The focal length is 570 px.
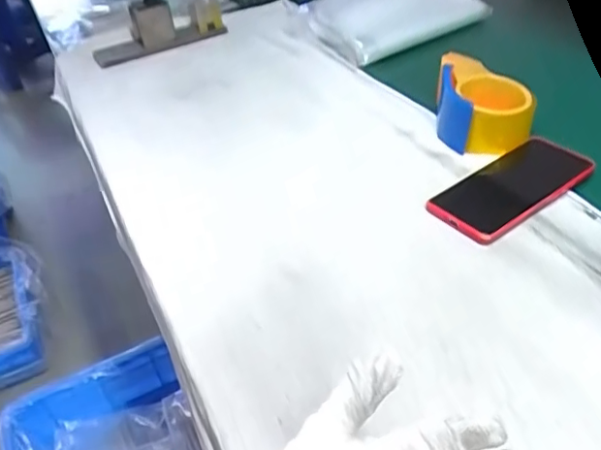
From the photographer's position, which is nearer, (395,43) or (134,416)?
(395,43)

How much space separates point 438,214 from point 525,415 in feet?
0.677

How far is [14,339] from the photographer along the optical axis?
1.273 m

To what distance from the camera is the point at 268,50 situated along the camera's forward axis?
0.879 meters

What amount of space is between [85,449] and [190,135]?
556 mm

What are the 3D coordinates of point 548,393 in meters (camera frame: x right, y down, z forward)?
(0.172, 0.117, 0.396)

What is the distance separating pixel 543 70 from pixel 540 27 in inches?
2.47

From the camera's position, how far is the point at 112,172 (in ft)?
3.377

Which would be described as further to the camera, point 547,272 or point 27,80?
point 27,80

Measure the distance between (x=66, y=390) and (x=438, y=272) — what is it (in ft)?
2.361

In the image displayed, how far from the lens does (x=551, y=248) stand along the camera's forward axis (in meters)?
0.494

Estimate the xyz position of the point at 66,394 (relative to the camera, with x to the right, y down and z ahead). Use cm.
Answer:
(-38.9, 28.1, 94.6)

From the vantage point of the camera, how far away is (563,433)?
1.229 feet

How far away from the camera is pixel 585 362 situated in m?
0.412

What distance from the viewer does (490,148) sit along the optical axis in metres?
0.606

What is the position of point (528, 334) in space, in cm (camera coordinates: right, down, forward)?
(17.4, 8.3, 43.5)

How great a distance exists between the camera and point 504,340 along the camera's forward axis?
42.9 centimetres

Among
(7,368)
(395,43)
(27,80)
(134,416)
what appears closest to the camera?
(395,43)

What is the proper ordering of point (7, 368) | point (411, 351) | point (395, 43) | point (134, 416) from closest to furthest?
point (411, 351) → point (395, 43) → point (134, 416) → point (7, 368)

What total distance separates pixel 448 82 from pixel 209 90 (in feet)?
1.208

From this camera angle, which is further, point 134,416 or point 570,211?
point 134,416

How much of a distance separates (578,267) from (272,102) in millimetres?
559

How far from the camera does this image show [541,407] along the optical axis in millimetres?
388
